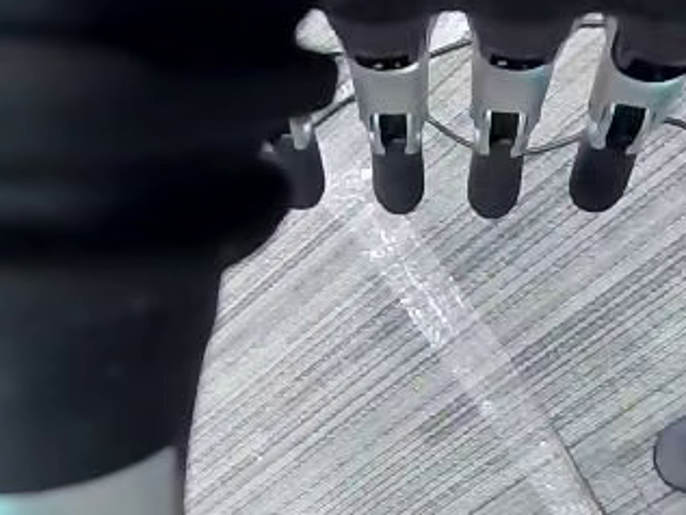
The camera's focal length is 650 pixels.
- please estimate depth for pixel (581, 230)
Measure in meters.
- 0.584 m
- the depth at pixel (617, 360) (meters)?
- 0.554 m
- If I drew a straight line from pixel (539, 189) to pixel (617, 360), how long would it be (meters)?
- 0.171 m
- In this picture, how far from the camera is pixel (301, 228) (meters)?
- 0.695 m
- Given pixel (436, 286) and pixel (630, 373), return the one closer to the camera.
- pixel (630, 373)
